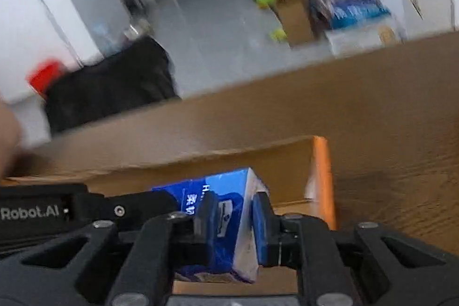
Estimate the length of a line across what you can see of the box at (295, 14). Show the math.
Real size ≈ 17.3 cm
Edge pixels: (279, 20), (309, 11)
Apparent size = √((309 - 279)² + (20 - 11)²) = 31 px
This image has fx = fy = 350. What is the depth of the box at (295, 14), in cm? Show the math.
Distance = focal length · real size / apparent size = 350 · 17.3 / 31 = 195.3 cm
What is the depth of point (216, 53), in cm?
229.1
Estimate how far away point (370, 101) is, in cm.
33.0
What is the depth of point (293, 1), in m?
1.859
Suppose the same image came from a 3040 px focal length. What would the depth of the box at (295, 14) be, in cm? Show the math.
Distance = focal length · real size / apparent size = 3040 · 17.3 / 31 = 1696.5 cm
